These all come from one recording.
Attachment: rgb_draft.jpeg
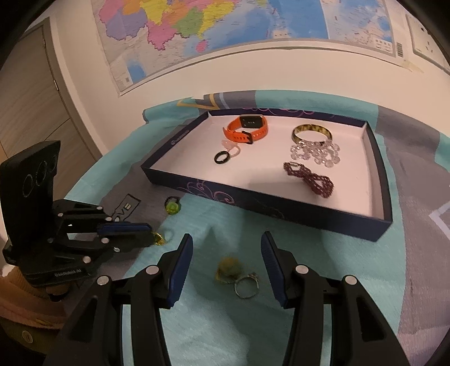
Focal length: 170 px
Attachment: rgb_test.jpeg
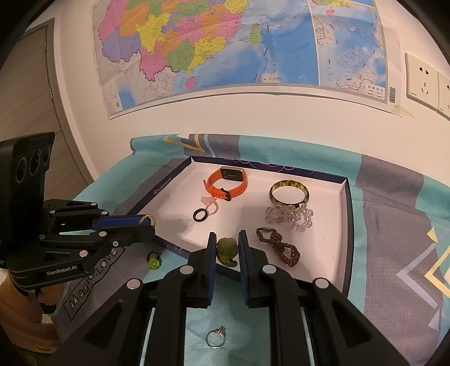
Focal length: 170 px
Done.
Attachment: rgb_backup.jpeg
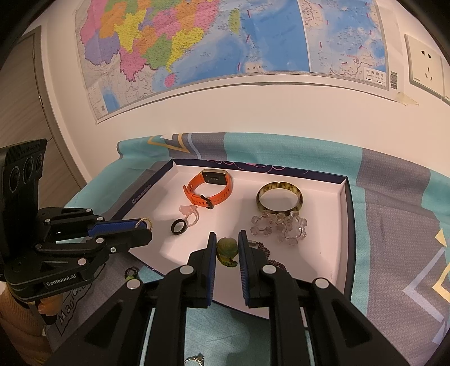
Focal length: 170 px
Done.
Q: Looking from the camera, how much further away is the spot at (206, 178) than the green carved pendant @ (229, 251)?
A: 157 mm
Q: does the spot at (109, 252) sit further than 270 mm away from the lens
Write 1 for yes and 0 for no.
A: 0
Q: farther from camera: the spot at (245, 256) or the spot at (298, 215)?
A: the spot at (298, 215)
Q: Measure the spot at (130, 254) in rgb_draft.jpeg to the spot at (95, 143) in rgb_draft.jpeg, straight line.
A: 1408 mm
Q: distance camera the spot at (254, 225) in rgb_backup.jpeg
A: 200 mm
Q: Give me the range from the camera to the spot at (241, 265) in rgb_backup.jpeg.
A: 89 mm
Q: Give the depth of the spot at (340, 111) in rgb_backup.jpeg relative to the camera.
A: 205 mm
